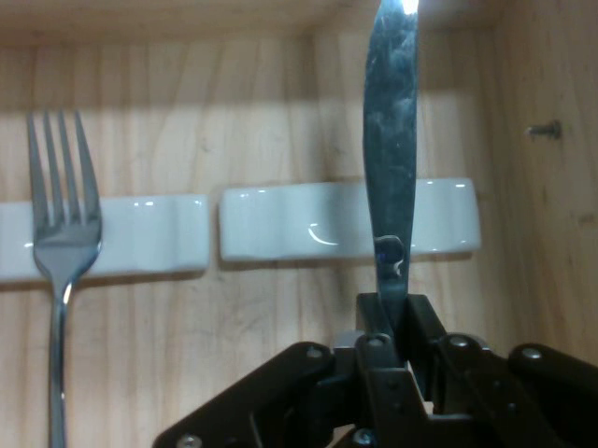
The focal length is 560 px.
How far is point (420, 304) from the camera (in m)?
0.17
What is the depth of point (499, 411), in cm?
10.3
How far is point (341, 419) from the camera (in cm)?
13.5
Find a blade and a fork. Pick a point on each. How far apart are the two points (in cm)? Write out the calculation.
Blade: pixel (391, 69), depth ≈ 16.7 cm
Fork: pixel (67, 235), depth ≈ 23.7 cm
Gap across the image ≈ 13.3 cm
Depth gap = 23.7 − 16.7 = 7.0 cm
Distance = √(gap across the image² + depth gap²) = √(13.3² + 7.0²) = 15.0 cm
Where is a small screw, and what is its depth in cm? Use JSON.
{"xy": [533, 354], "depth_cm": 13.2}
